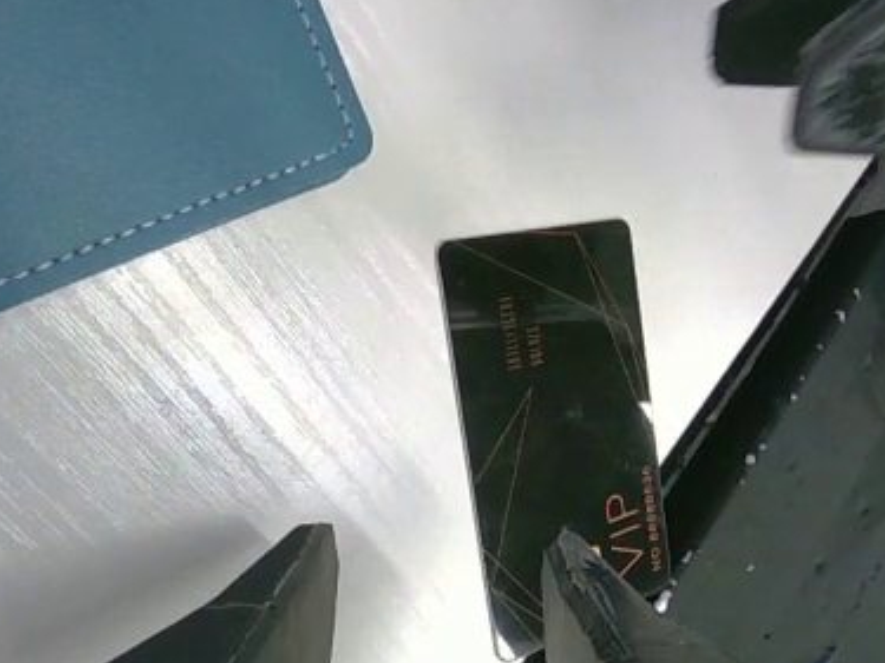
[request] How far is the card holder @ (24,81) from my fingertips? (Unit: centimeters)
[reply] 8.9 cm.
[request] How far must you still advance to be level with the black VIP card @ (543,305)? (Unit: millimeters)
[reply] 62 mm.
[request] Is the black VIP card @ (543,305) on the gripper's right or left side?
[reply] Right.
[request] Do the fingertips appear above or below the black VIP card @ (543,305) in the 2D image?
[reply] Below.
